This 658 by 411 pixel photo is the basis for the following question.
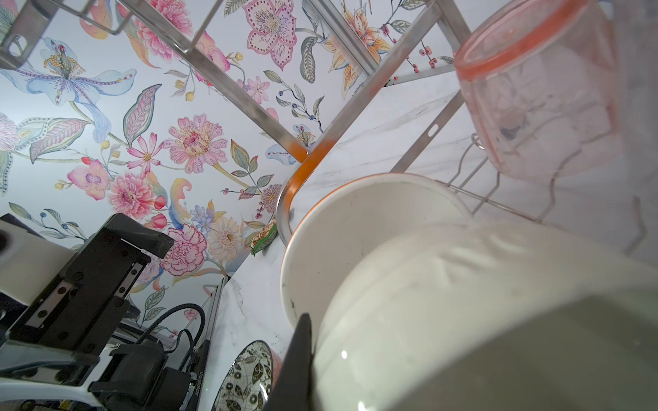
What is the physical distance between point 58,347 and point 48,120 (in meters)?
0.586

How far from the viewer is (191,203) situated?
0.662 meters

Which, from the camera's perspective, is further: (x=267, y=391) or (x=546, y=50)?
(x=267, y=391)

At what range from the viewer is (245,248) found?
0.737 metres

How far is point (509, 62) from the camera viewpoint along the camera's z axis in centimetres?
11.4

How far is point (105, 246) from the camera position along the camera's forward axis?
0.248m

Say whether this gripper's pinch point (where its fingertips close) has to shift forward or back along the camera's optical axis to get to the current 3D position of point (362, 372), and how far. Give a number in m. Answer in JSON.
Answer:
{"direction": "back", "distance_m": 0.044}

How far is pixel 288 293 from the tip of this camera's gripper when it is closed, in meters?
0.042

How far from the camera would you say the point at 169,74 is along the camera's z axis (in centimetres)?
56.3

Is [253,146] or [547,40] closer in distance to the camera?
[547,40]

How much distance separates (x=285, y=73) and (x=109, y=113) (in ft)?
1.445

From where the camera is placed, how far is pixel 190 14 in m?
0.540

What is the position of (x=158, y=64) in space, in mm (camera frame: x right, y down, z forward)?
(-387, -291, 552)

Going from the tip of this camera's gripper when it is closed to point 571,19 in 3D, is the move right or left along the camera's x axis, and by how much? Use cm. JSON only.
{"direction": "right", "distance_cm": 10.6}

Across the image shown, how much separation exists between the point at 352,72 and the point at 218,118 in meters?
0.392

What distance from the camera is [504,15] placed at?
130 millimetres

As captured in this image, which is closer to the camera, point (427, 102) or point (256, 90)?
point (427, 102)

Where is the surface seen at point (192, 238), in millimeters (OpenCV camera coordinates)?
(-382, 124, 689)

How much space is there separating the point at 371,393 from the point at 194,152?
2.269ft

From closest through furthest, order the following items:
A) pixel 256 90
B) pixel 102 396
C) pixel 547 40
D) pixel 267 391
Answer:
pixel 547 40 → pixel 267 391 → pixel 102 396 → pixel 256 90

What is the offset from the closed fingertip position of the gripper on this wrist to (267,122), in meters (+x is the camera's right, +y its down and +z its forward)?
(-0.041, -0.104, 0.090)

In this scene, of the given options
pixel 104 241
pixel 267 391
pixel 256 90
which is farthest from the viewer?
pixel 256 90

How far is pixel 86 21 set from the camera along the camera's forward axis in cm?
49.9

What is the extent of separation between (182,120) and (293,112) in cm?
29.0

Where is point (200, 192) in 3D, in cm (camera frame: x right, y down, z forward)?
(-34.2, -0.4, 65.8)

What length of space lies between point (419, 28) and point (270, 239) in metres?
0.500

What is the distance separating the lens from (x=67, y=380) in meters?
0.199
